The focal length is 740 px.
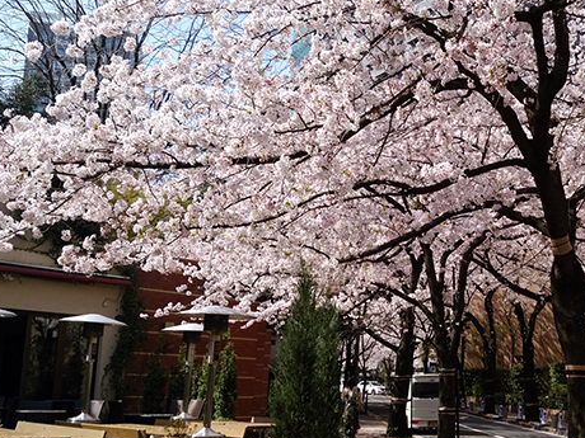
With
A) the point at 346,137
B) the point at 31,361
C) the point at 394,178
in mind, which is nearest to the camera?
the point at 346,137

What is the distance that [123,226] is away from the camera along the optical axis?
1100 cm

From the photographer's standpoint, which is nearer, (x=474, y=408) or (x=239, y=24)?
(x=239, y=24)

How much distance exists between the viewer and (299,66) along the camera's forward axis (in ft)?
31.8

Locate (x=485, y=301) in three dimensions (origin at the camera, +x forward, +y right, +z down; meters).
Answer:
(41.11, 10.66, 4.58)

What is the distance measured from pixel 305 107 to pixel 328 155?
70 cm

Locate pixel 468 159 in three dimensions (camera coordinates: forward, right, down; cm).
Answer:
(1295, 306, -104)

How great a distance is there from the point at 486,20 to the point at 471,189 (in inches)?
149

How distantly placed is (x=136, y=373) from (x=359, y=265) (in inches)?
337

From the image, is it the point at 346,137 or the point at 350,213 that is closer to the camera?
the point at 346,137

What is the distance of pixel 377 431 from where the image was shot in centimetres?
2984

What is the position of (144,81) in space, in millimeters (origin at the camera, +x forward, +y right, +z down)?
(9758, -1943, -1800)

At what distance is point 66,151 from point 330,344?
4.07 m

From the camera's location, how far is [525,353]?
113 feet

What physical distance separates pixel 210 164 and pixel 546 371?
37087 mm

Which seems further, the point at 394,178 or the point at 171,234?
the point at 394,178

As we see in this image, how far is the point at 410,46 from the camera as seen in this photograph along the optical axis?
33.4ft

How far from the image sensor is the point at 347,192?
9.61 meters

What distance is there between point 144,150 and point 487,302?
109 ft

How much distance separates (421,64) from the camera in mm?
8950

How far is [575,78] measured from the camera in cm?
1347

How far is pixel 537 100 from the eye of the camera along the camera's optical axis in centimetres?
888

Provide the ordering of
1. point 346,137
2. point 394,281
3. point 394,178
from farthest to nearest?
point 394,281
point 394,178
point 346,137
